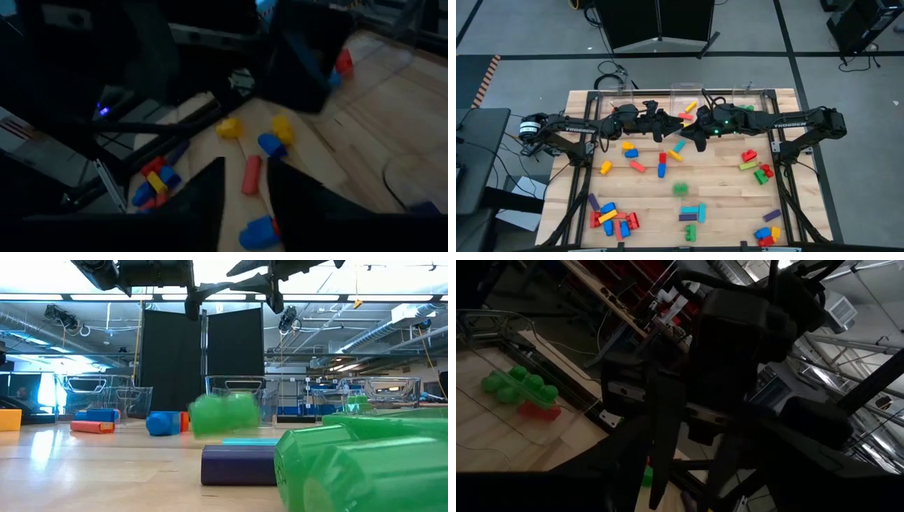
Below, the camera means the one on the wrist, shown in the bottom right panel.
How far should you strafe to line up with the red block near 541,411? -> 0.282 m left.
How far should you strafe to line up with the long green block near 519,386? -> 0.311 m left.
How much does the wrist need to advance for the fingertips to be even with the red block near 541,411? -> 0.295 m.
How far does the hand have to reach forward to get level with the long green block near 519,386? -> 0.293 m.
